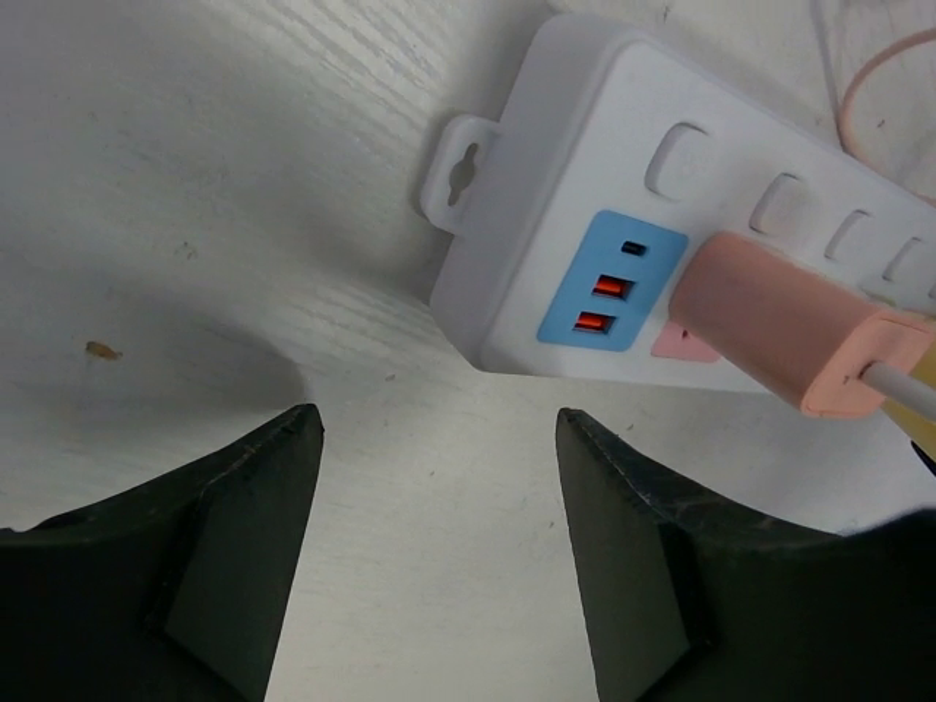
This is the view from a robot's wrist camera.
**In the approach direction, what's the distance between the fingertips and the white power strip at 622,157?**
2.6 cm.

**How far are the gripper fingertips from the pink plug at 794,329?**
8.6 cm.

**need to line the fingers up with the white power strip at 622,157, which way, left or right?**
Right.

